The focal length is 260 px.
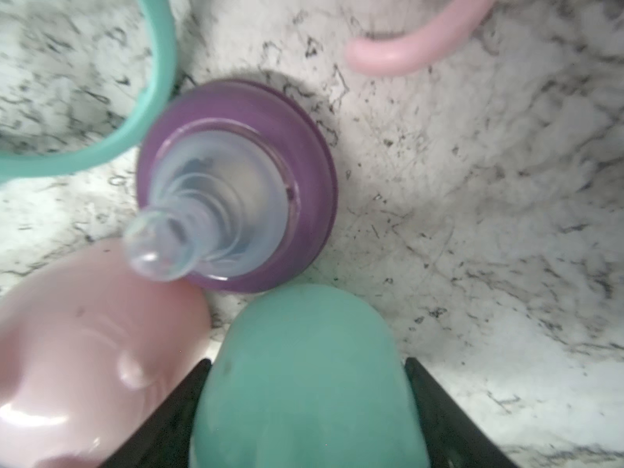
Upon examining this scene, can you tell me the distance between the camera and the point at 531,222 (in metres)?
0.098

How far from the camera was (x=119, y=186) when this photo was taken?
0.102 meters

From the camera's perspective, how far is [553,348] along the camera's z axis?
0.112 metres

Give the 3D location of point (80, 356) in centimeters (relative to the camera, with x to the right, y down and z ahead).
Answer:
(-6.3, 3.1, 7.1)

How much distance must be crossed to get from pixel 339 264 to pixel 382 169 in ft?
0.126

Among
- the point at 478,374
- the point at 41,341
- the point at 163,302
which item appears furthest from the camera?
the point at 478,374

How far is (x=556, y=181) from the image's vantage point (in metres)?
0.093

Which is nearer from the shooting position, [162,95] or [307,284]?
[162,95]

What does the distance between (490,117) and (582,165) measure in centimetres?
3.6

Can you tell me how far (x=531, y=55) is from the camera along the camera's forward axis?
83 millimetres

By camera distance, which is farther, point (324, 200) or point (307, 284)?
point (307, 284)

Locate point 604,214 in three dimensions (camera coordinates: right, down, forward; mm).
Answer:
(105, -7, 96)

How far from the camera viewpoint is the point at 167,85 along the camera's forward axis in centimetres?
8.1

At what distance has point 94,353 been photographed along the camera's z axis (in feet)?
0.240

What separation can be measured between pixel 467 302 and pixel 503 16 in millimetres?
93

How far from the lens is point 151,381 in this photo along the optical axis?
82 millimetres

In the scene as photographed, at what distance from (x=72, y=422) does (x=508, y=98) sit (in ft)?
0.519

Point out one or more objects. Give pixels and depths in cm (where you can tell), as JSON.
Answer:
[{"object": "pink cap", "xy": [78, 353], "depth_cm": 7.1}, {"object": "mint dome cap", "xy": [309, 377]}]
